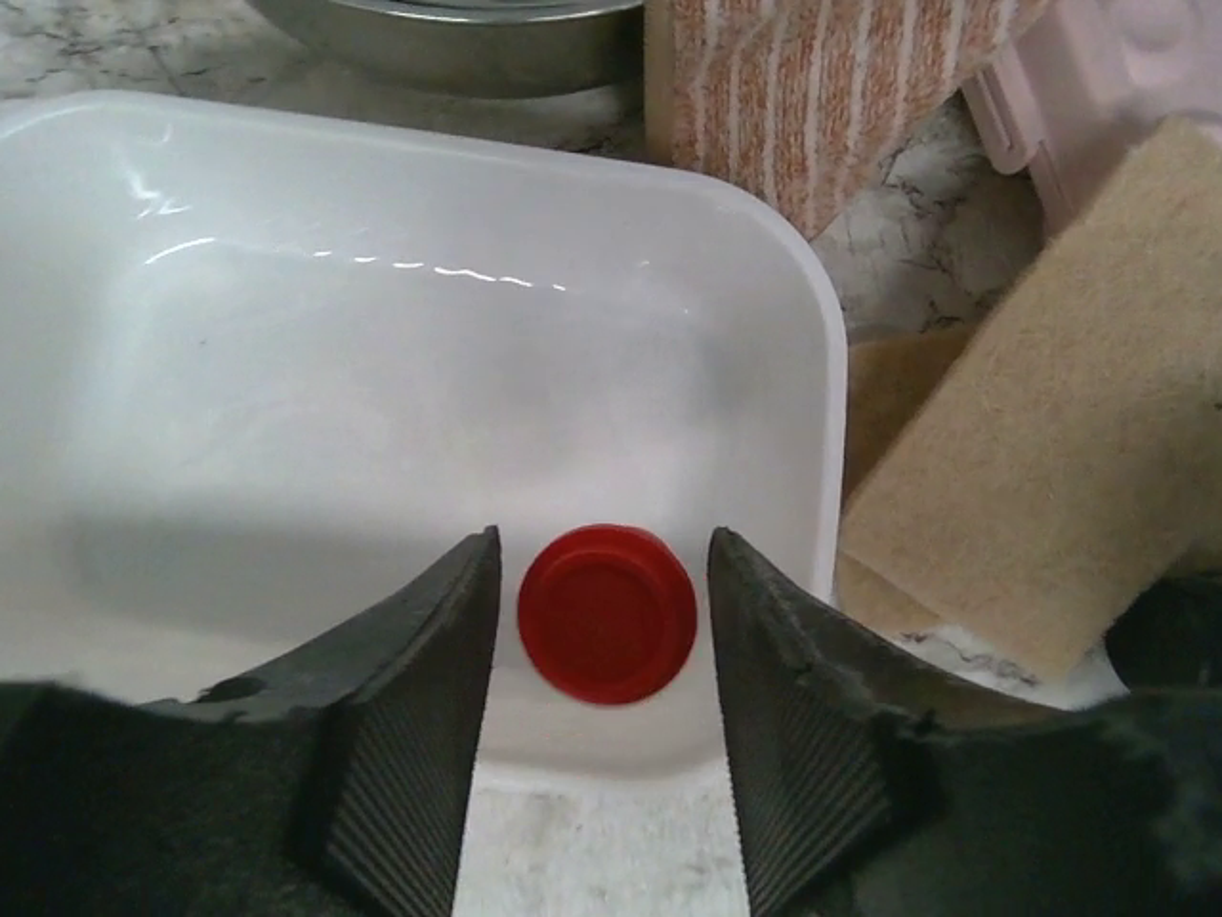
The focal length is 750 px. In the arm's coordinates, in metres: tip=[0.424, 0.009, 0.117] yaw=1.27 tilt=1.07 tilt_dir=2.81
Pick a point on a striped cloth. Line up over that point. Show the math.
Striped cloth: pixel (774, 96)
Going straight down, the gripper lands at: (586, 553)
Error right in the image ≈ 0.059 m
Error up in the image ≈ 0.145 m
Image right, in the arm's axes = (cos(yaw), sin(yaw)) = (cos(1.27), sin(1.27)) = (0.296, 0.955)
Image up, in the arm's axes = (-sin(yaw), cos(yaw)) = (-0.955, 0.296)
Move = error right · image right + error up · image up = 0.059 · (0.296, 0.955) + 0.145 · (-0.955, 0.296) = (-0.121, 0.099) m
Target = tip + move = (0.424, 0.009) + (-0.121, 0.099) = (0.303, 0.108) m
Distance to move = √((-0.121)² + 0.099²) = 0.156 m
Lined up to begin with (within 0.02 m)? 0.156 ≥ 0.02, so no
